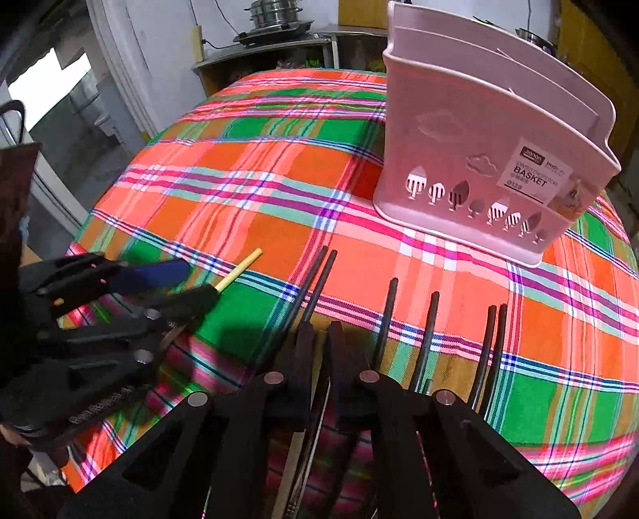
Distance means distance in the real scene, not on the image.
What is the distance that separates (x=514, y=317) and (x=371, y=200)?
13.0 cm

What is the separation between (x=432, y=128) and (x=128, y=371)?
0.551 feet

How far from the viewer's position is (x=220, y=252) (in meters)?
0.16

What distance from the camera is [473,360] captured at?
4.36 inches

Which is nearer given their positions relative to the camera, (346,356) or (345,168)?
(346,356)

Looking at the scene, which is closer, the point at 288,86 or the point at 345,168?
the point at 345,168

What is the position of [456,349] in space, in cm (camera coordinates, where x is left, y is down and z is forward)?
(-7.7, 4.5, 11.6)

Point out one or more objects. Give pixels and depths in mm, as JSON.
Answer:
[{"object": "pink chopstick basket", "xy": [471, 151], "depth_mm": 96}, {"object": "plaid-covered table", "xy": [248, 187], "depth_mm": 189}]

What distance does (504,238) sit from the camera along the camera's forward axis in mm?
132

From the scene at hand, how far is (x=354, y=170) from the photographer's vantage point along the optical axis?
18.6 cm

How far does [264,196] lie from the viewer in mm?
181

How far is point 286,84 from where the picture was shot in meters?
0.33

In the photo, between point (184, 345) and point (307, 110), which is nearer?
point (184, 345)

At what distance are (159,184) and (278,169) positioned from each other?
0.467 ft

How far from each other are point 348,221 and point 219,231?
0.309 feet

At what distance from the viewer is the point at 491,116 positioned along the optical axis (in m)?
0.07

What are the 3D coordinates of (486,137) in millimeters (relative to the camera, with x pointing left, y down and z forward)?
(-80, -62, 84)

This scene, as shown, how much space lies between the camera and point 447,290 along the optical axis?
0.13 metres
